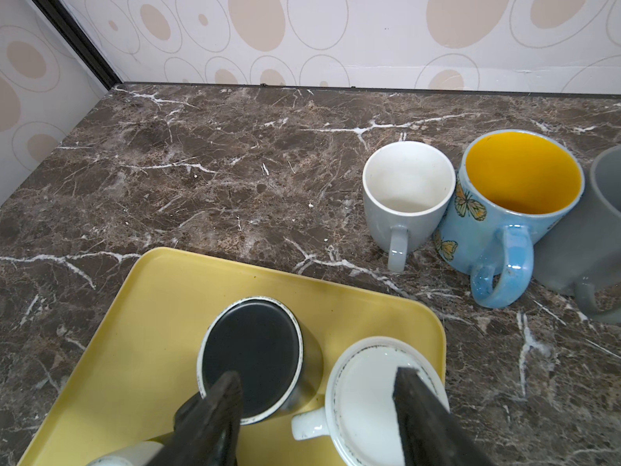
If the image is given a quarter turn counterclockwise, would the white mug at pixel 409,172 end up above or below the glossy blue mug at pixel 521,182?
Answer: below
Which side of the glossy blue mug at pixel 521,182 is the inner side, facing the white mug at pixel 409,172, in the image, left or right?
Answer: left
